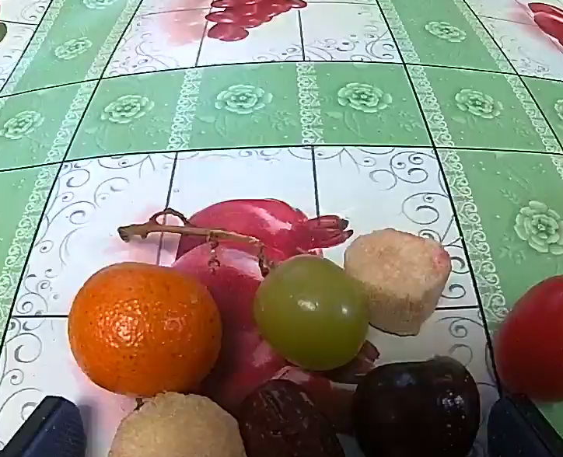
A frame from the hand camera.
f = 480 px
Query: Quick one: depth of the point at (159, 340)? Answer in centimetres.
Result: 9.4
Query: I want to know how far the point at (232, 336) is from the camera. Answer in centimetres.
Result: 12.4
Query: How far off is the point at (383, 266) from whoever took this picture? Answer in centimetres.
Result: 11.6
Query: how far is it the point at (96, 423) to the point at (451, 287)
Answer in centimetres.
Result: 10.5
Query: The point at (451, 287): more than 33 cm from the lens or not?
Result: no
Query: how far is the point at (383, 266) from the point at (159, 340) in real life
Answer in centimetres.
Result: 5.7
